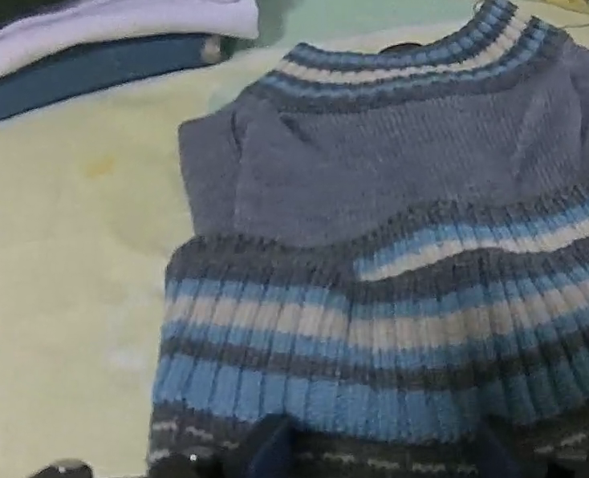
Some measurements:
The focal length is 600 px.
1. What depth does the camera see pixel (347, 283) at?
185 mm
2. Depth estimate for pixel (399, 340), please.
170 mm
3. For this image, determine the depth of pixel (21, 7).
345 mm
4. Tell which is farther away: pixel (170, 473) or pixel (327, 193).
Pixel (327, 193)
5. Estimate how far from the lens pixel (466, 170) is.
246 mm
